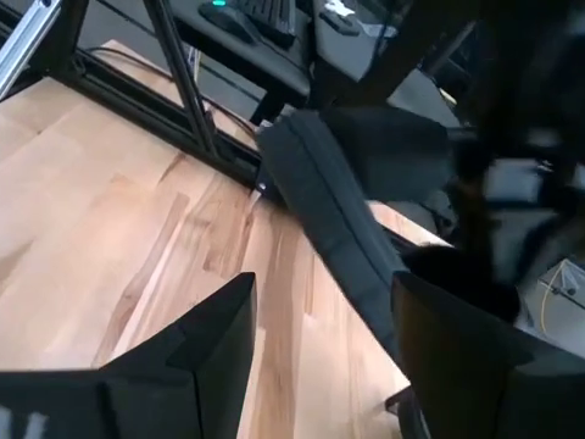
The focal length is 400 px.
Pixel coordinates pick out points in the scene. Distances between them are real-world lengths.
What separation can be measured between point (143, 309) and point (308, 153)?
0.274m

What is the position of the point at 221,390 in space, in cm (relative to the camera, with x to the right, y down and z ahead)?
(-1.3, 3.1, 7.1)

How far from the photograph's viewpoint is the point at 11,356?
0.277 m

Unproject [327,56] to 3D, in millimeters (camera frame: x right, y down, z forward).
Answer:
(71, -335, 812)

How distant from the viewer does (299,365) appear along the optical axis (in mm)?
416

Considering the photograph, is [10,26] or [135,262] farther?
[10,26]

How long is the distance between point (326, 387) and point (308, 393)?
26 mm

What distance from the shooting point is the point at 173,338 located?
68 millimetres

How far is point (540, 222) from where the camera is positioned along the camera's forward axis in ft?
0.534

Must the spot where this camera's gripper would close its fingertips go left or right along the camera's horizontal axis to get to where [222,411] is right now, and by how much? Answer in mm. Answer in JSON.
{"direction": "left", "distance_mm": 23}

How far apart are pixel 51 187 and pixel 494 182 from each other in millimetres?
398

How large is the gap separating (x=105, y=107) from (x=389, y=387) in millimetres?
503

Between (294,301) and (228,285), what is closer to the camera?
(228,285)

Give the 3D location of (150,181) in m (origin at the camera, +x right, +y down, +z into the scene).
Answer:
(-0.172, -0.046, 0.477)

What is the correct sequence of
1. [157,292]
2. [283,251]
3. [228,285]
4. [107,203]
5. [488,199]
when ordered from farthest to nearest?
[283,251] → [107,203] → [157,292] → [488,199] → [228,285]

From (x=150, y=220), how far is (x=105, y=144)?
120mm

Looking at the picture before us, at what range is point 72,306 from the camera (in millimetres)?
325

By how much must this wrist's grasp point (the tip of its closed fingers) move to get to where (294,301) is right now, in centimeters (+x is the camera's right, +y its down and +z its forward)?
(-0.8, 8.0, 36.6)

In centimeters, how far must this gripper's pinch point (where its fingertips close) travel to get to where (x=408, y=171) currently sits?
7.5

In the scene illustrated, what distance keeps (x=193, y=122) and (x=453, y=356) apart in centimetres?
51.0

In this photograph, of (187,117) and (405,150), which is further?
(187,117)

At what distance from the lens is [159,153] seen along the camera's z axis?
20.48 inches

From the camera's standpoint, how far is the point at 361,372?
45.7 centimetres

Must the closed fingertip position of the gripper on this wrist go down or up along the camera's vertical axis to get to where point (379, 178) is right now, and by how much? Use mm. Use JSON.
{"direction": "up", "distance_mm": 35}

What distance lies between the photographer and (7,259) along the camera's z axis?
321 millimetres

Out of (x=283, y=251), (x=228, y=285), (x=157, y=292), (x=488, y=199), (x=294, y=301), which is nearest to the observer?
(x=228, y=285)

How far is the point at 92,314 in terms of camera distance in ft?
1.082
